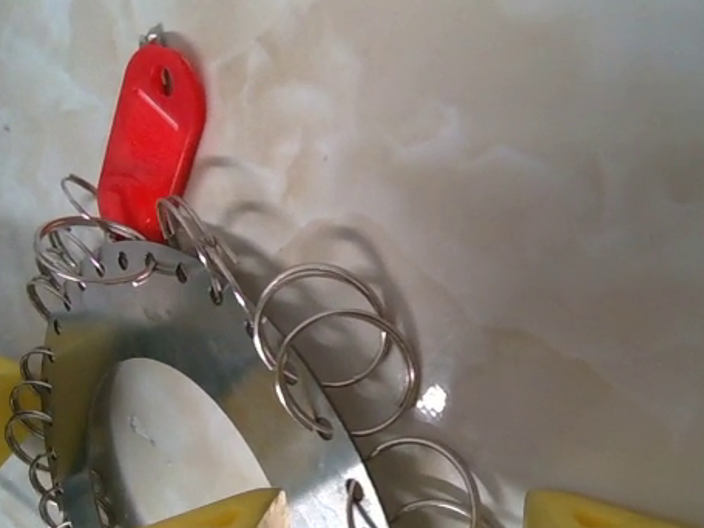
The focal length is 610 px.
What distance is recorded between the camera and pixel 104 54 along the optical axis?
14.2cm

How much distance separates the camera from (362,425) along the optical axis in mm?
110

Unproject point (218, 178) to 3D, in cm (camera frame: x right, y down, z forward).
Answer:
(-2.6, -1.7, 12.3)

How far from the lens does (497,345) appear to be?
87 millimetres

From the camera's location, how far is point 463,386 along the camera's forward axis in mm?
93

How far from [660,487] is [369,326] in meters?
0.050

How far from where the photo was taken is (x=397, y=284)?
0.098 meters

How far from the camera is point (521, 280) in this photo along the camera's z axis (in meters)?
0.083

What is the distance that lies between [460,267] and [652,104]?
34 mm

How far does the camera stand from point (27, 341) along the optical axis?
0.678 feet

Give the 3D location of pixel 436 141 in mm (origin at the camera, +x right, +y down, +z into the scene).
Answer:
(12, -18, 88)

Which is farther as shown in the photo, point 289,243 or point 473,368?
point 289,243

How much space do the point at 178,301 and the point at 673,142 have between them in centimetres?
9.8

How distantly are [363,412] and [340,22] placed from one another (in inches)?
2.58

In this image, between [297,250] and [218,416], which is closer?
[297,250]

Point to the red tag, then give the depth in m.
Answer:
(153,121), 0.127 m

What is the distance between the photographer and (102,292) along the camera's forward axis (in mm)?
149

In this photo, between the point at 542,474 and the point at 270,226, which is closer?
the point at 542,474
